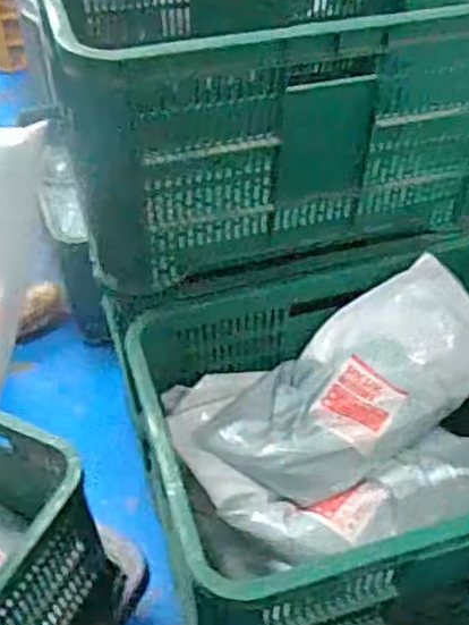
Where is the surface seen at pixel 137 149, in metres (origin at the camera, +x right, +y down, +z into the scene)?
(-0.097, -0.162, 0.715)

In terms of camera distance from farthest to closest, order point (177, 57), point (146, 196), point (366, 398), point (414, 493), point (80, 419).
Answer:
1. point (80, 419)
2. point (366, 398)
3. point (414, 493)
4. point (146, 196)
5. point (177, 57)

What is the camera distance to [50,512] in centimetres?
78.0

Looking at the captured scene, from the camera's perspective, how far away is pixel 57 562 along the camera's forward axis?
0.825 meters

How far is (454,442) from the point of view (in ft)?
3.023

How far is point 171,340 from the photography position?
0.858 m

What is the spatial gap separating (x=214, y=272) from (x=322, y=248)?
0.136m

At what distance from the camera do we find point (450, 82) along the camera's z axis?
2.501 ft

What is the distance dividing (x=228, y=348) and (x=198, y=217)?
7.59 inches

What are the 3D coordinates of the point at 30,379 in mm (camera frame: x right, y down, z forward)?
(-446, 146, 1550)

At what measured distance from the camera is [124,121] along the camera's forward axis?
0.697 metres

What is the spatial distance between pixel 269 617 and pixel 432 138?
0.545 m

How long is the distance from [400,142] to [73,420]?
1015mm

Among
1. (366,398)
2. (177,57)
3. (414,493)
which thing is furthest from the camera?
(366,398)

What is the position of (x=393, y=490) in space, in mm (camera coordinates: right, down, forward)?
(187, 209, 833)

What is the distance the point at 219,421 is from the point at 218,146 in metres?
0.347

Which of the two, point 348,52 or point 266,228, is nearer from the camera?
point 348,52

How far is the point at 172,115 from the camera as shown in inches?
27.53

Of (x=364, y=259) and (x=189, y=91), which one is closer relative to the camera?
(x=189, y=91)

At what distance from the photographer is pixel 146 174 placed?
734 mm

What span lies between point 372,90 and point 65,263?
38.16 inches

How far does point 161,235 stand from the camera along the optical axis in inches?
31.05

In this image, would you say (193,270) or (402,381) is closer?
(193,270)
